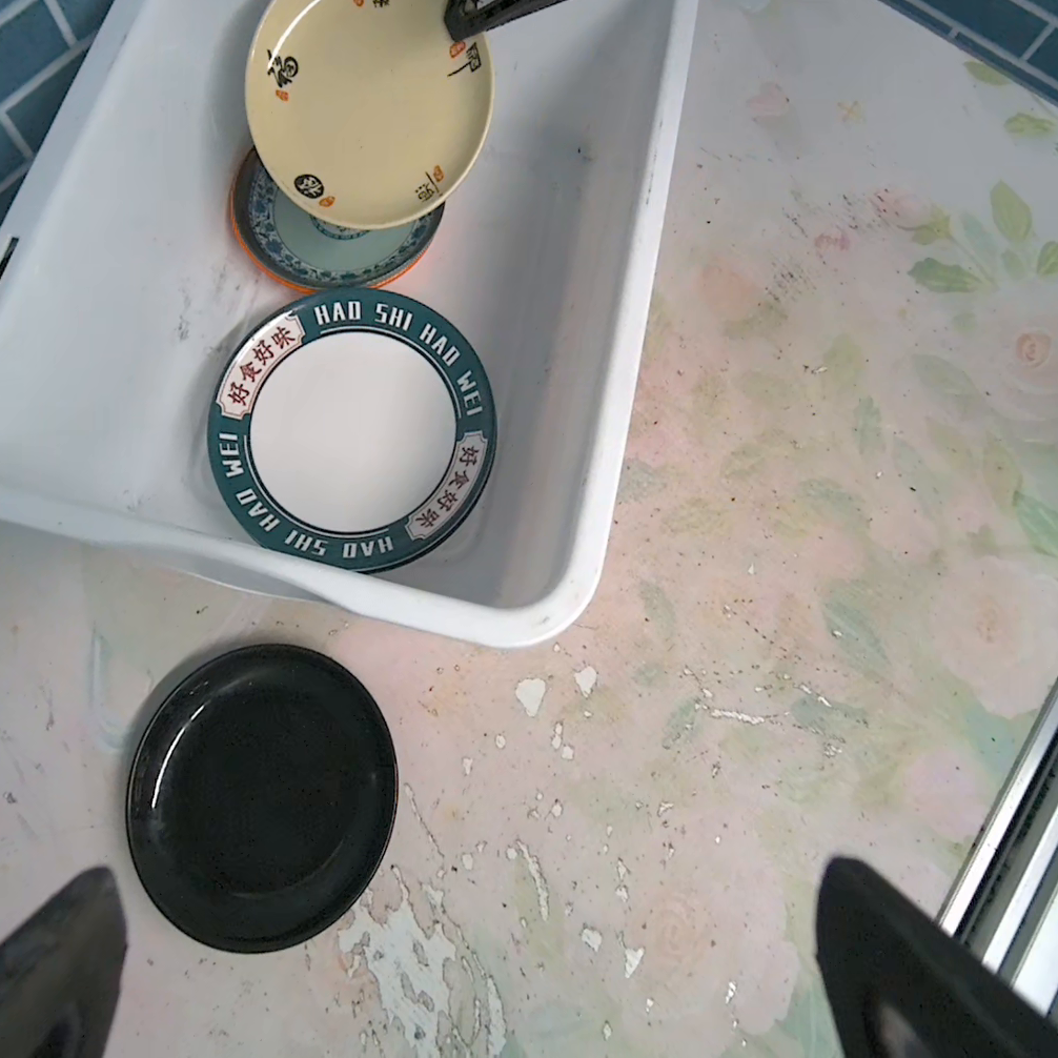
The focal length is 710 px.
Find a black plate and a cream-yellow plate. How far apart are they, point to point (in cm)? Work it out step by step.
Black plate: pixel (265, 753), depth ≈ 40.9 cm
Cream-yellow plate: pixel (370, 96), depth ≈ 43.0 cm
Offset across the image ≈ 36.9 cm
Depth offset = 43.0 - 40.9 = 2.1 cm
Straight-line distance = √(offset across the image² + depth offset²) = √(36.9² + 2.1²) = 37.0 cm
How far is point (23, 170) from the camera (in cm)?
47.9
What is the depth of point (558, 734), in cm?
42.4
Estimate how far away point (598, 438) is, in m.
0.325
